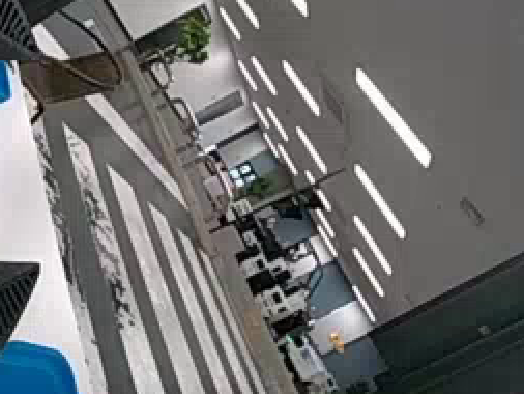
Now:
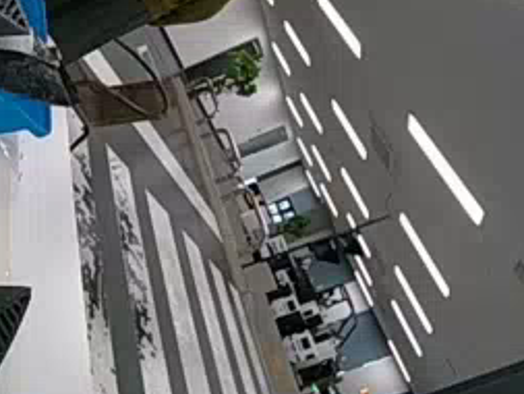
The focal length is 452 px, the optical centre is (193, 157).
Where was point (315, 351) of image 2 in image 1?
[286, 304]
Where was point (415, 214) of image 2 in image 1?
[369, 164]
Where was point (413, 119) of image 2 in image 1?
[361, 72]
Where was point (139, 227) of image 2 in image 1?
[105, 202]
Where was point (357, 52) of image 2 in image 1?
[303, 11]
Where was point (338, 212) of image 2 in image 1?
[297, 170]
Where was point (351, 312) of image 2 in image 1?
[316, 264]
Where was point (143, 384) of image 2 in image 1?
[125, 351]
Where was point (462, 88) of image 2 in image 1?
[404, 37]
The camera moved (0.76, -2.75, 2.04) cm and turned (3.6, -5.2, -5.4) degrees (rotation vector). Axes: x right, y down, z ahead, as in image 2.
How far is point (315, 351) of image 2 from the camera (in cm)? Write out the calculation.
Match in image 1: (286, 304)
Lens distortion: small
Corrected for the turn = (286, 304) rotated by (-3.6, 5.2, 5.4) degrees = (316, 350)
Disparity in x = 316 − 315 = 1 px, too small to triangulate
Estimated depth ≈ 910.8 cm
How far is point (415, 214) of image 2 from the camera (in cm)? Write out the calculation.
Match in image 1: (369, 164)
Lens distortion: small
Corrected for the turn = (369, 164) rotated by (-3.6, 5.2, 5.4) degrees = (416, 213)
Disparity in x = 416 − 415 = 1 px, too small to triangulate
Estimated depth ≈ 581.0 cm
